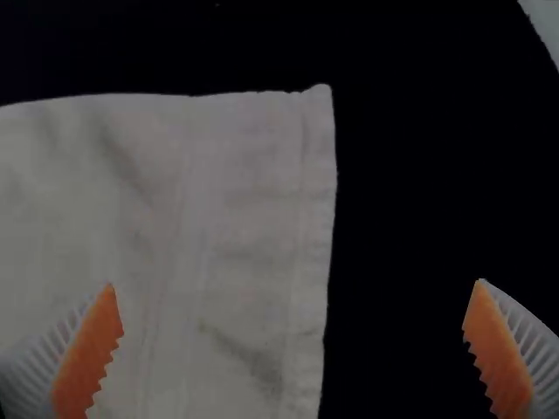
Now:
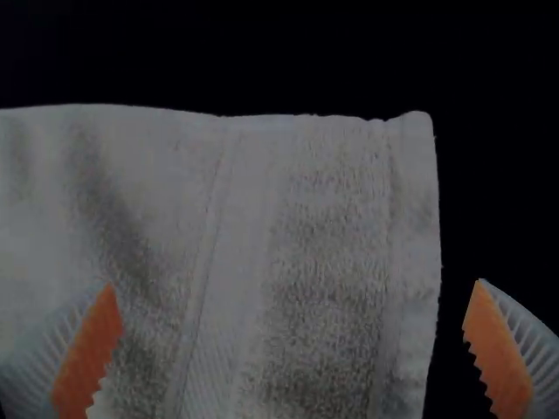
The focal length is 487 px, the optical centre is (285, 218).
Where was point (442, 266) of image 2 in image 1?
[338, 173]
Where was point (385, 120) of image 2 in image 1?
[301, 92]
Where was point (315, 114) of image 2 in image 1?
[255, 91]
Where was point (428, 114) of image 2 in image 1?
[330, 86]
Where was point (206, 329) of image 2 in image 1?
[186, 220]
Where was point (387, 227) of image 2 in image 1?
[301, 152]
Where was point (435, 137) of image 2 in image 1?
[334, 99]
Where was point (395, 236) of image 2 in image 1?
[306, 157]
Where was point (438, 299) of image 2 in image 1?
[337, 193]
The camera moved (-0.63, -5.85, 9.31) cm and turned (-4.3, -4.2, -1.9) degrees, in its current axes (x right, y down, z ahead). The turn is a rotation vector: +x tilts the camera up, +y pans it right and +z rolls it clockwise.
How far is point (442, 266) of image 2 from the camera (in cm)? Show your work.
In image 1: (338, 173)
Lens distortion: too large to triangulate
Depth by eye ≈ 16.0 cm
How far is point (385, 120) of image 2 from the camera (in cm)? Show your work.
In image 1: (301, 92)
Lens distortion: small
With the camera's turn undone = (301, 92) rotated by (4.3, 4.2, 1.9) degrees = (343, 53)
Shift in y = 53 − 120 = -67 px
Pixels from centre = 53 − 218 = -165 px
Depth = (focal length × move down − pixels from centre × move ahead) ÷ shift = (487 × (-5.85) − (-165) × 9.31) ÷ (-67) = (-2848.95 − (-1536.15)) ÷ (-67) = -1312.8 ÷ (-67) = 19.6 cm
